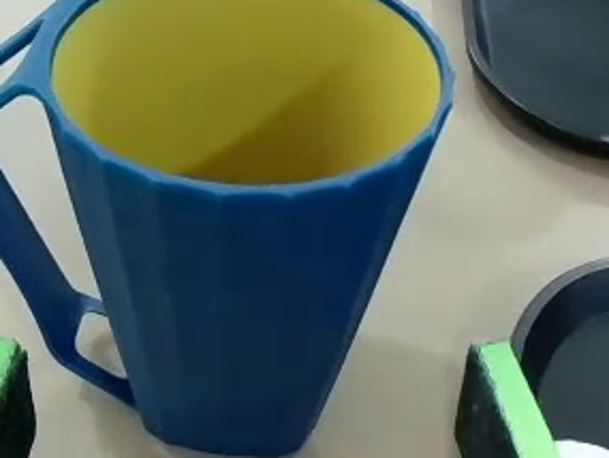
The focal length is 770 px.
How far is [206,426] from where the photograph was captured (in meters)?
0.195

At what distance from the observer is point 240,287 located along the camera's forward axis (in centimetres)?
13.7

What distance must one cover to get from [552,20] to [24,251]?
30.3 centimetres

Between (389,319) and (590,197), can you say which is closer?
(389,319)

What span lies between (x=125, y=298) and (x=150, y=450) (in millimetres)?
76

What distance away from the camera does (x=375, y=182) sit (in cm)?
12.2

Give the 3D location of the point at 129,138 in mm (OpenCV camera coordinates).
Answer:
(-42, -22, 183)

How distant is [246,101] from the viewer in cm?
19.1

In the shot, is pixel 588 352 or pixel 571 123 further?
pixel 571 123

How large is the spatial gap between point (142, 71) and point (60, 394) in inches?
4.08

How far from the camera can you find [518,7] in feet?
1.256

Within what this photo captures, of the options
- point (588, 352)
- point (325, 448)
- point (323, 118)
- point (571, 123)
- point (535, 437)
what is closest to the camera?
point (535, 437)

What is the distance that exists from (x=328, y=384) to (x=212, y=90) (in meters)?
0.078

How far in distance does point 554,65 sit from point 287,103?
8.19 inches

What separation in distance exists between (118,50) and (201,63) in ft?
0.078

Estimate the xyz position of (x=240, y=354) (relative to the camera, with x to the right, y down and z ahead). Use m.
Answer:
(-0.013, 0.026, 0.158)

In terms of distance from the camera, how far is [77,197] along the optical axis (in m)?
0.136

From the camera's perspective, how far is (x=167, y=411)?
0.631 feet

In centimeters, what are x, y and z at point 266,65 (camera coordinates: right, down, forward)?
(-0.9, -3.9, 18.3)

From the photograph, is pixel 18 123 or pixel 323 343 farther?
pixel 18 123

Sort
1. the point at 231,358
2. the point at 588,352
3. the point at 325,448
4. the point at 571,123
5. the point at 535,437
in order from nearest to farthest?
1. the point at 535,437
2. the point at 231,358
3. the point at 325,448
4. the point at 588,352
5. the point at 571,123

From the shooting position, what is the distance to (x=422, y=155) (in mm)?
131

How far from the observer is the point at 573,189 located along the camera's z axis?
299 mm
